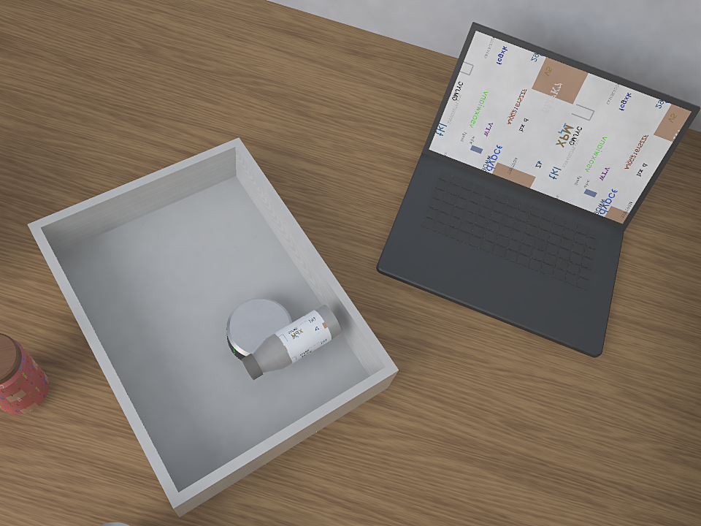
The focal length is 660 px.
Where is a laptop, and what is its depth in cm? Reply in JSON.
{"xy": [531, 187], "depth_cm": 103.7}
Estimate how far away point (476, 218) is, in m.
1.008
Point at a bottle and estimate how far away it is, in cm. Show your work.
Location: (293, 342)
Endpoints: (247, 369), (335, 317)
Size in pixels = √((335 - 247)² + (369 - 317)²) = 102 px
True size ≈ 12.4 cm
Distance from the camera = focal length · true size / size in pixels = 660 · 12.4 / 102 = 80.2 cm
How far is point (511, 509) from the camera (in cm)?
82.4
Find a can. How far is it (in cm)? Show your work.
Location: (254, 324)
Endpoints: (227, 343), (278, 303)
Size in pixels = √((278 - 227)² + (343 - 303)²) = 65 px
True size ≈ 8.3 cm
Distance from the camera = focal length · true size / size in pixels = 660 · 8.3 / 65 = 84.3 cm
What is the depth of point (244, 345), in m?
0.834
